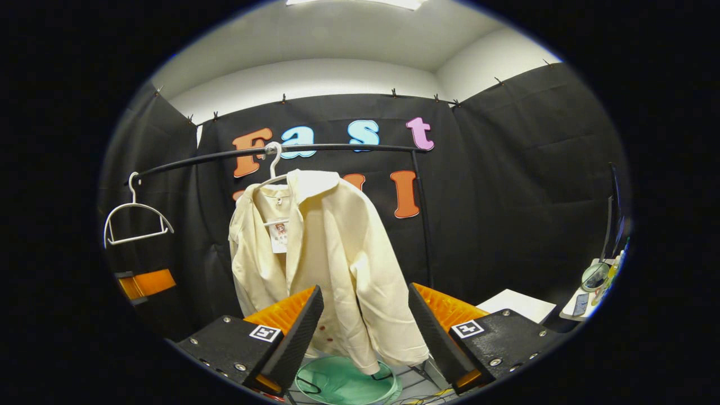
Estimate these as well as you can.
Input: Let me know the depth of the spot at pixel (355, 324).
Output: Approximately 11.5 inches.
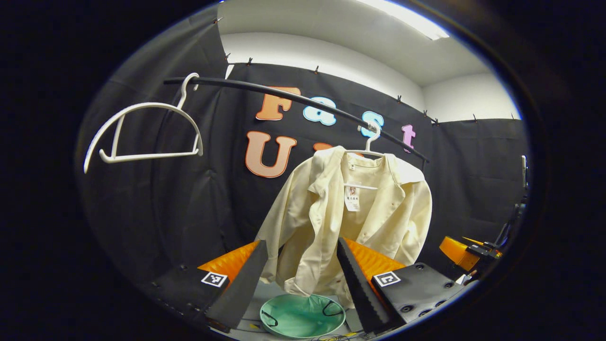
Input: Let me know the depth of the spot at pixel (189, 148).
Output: Approximately 26.1 inches.
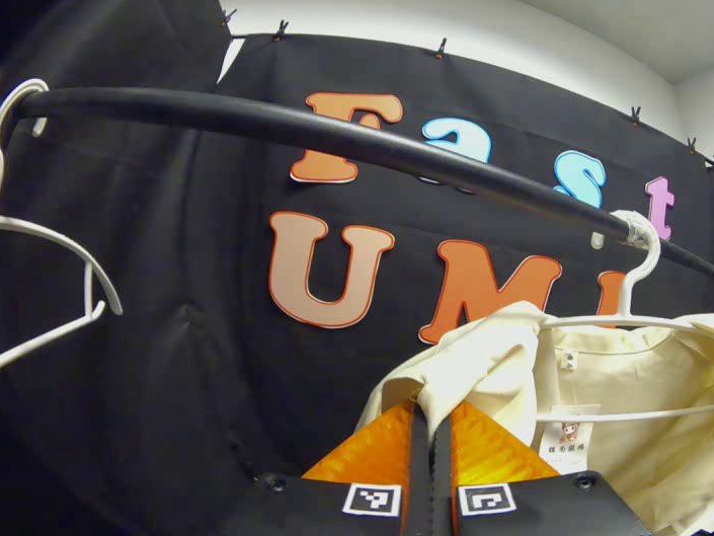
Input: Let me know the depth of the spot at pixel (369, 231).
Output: Approximately 31.0 inches.
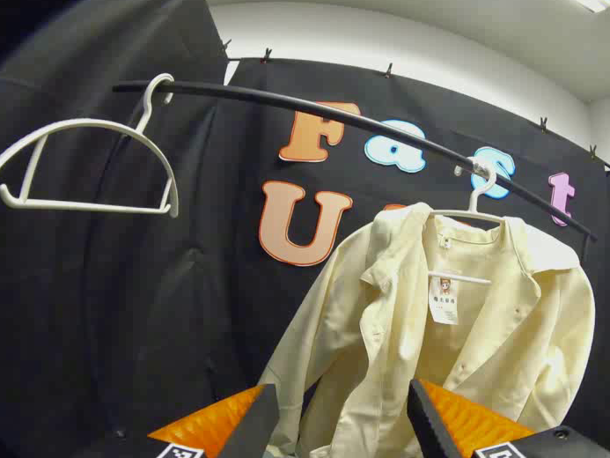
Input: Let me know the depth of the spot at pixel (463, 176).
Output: Approximately 36.8 inches.
